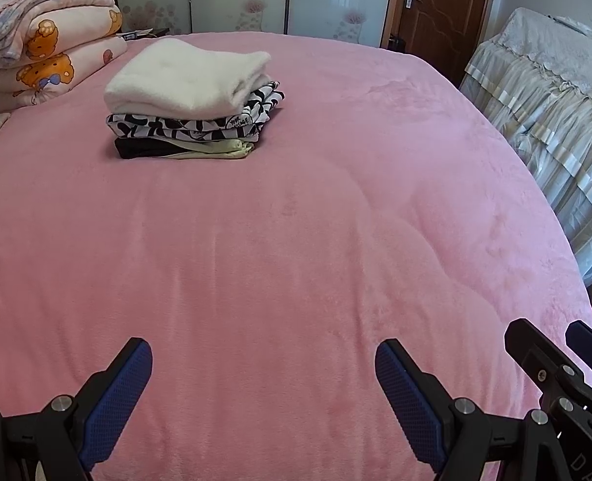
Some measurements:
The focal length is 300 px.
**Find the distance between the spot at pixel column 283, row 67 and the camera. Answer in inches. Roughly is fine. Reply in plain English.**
In this image, the depth of the spot at pixel column 283, row 67 is roughly 37 in.

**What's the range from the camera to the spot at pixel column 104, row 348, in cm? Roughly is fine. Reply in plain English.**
The spot at pixel column 104, row 348 is at a depth of 29 cm.

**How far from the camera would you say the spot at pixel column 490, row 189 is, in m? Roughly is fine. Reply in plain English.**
The range from the camera to the spot at pixel column 490, row 189 is 0.59 m.

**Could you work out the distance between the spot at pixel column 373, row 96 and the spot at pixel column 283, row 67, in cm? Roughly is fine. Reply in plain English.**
Measured point to point, the spot at pixel column 373, row 96 and the spot at pixel column 283, row 67 are 34 cm apart.

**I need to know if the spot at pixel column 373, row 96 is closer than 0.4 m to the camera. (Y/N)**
N

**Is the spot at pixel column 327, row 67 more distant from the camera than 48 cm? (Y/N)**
Y

